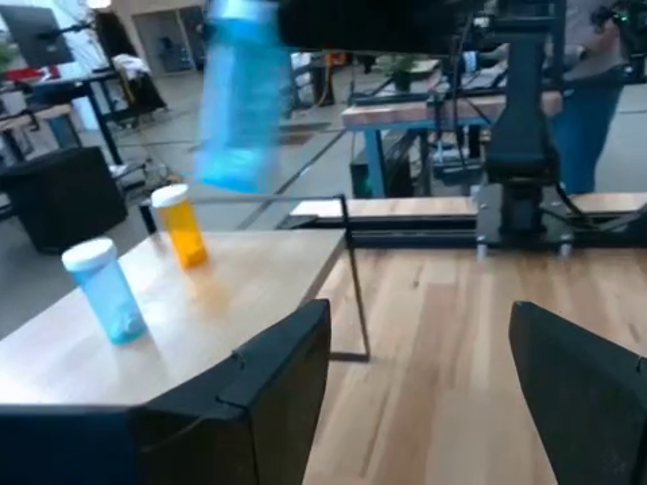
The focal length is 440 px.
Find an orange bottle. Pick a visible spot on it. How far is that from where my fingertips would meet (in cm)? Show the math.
Where the fingertips would meet: at (430, 322), depth ≈ 11.0 cm
Orange bottle: at (169, 200), depth ≈ 32.6 cm
Forward = object depth − fingertip depth = 32.6 − 11.0 = 21.6 cm
Right of the fingertips ≈ -17.6 cm
Down from the fingertips ≈ -5.4 cm
Total distance = √(forward² + right² + down²) = √(21.6² + (-17.6)² + (-5.4)²) = 28.4 cm
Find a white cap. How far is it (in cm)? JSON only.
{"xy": [92, 255], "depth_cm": 25.0}
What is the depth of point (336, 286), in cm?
57.4
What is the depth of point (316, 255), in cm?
34.6
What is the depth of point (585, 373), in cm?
7.5
